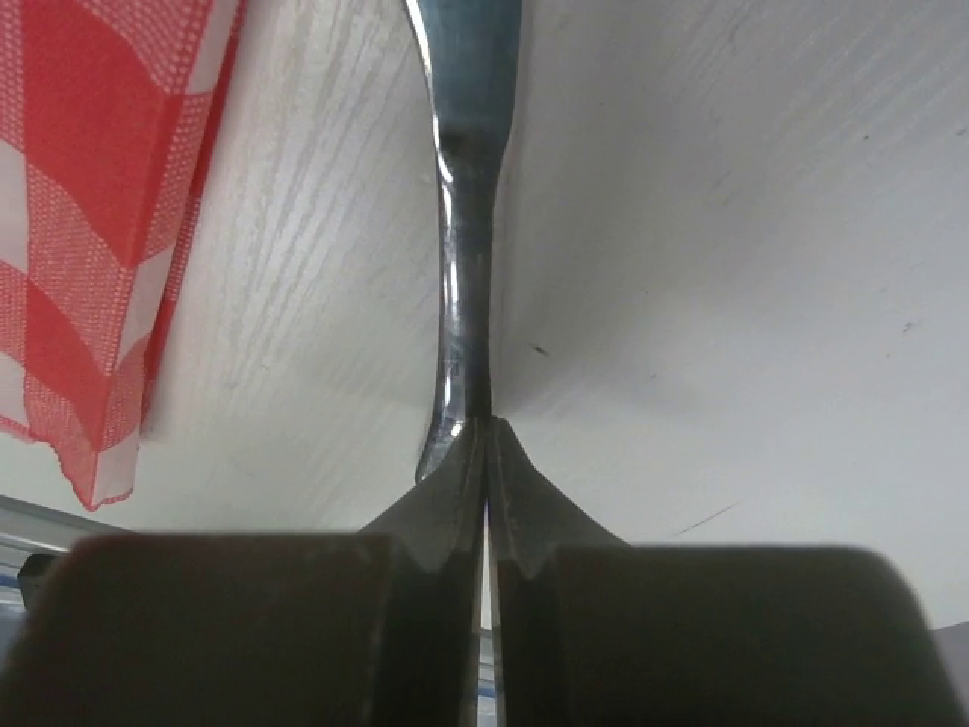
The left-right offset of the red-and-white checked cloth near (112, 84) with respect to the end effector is 5.3 cm left.
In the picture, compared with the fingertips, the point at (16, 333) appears higher.
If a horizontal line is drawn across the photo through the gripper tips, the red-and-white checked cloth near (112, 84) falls above it.
